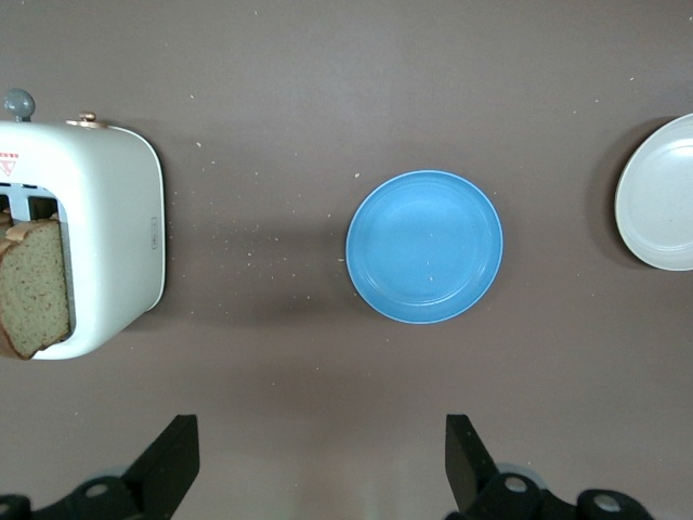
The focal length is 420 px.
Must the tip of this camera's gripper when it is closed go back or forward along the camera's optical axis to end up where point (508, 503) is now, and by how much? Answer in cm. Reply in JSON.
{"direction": "back", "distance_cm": 6.7}

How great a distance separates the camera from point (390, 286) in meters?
0.560

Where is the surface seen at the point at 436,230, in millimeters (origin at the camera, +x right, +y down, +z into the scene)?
(112, -44, 542)

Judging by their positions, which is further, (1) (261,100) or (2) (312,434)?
(2) (312,434)

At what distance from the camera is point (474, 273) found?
555 millimetres

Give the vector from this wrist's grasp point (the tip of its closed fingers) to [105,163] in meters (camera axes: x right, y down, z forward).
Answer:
(-0.222, -0.159, 0.231)

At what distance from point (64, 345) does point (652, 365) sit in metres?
0.753

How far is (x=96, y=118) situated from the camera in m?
0.499

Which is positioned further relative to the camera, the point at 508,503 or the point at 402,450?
the point at 402,450

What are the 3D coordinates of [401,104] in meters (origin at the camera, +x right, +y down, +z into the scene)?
(0.062, -0.194, 0.506)

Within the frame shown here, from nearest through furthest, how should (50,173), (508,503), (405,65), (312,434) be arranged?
(508,503)
(50,173)
(405,65)
(312,434)

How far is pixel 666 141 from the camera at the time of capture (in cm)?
51.2

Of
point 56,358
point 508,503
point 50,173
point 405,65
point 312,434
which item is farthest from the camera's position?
point 312,434

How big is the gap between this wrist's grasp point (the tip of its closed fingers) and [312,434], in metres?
0.503

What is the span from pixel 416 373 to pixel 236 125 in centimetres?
41.2

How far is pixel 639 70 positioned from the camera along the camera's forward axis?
19.79 inches

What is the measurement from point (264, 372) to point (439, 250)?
11.69 inches

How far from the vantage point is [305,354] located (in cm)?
59.1

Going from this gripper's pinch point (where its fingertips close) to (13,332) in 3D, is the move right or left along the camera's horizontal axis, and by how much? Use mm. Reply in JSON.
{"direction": "left", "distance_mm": 258}

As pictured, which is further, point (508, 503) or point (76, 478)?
point (76, 478)

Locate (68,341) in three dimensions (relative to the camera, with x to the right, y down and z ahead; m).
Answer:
(-0.271, 0.074, 0.401)

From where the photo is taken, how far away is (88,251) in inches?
15.01

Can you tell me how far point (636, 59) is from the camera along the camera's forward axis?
19.66 inches

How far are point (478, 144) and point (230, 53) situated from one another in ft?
1.038

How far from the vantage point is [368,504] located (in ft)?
2.177

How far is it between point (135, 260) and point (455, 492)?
16.68 inches

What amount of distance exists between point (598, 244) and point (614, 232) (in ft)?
0.084
